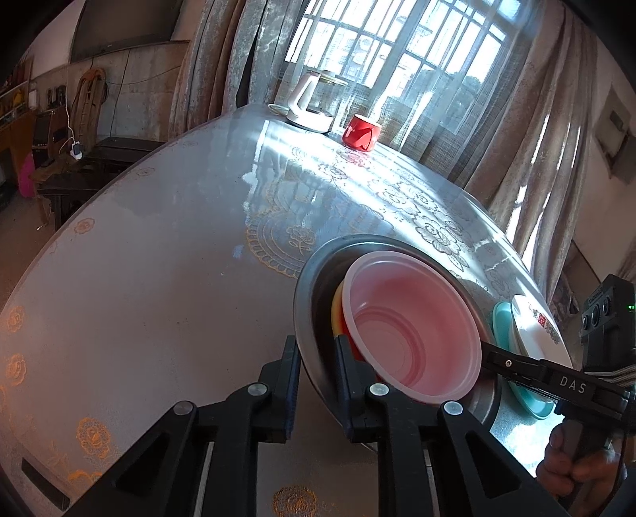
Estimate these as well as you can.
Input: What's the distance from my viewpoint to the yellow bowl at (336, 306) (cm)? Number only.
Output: 13.2
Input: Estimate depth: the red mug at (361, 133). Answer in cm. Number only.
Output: 53.4
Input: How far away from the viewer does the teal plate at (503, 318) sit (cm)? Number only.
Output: 27.0
